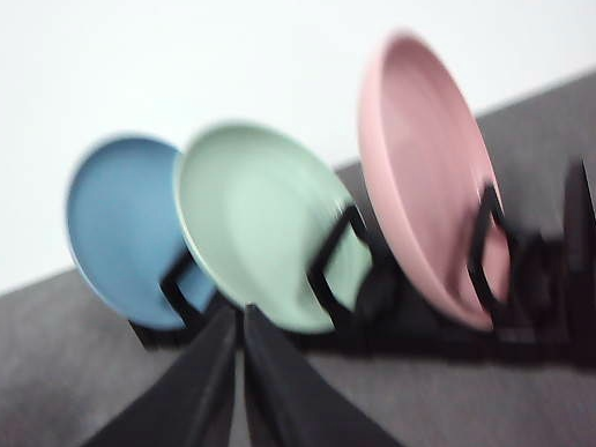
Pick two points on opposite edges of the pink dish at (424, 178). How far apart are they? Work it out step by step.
Actual span ≈ 19.1 cm
Edges: (385, 45), (480, 330)
Span in the image = √((480 - 385)² + (330 - 45)²) = 300 px
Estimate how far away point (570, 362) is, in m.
0.318
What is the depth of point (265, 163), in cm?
50.4
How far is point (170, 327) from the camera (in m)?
0.497
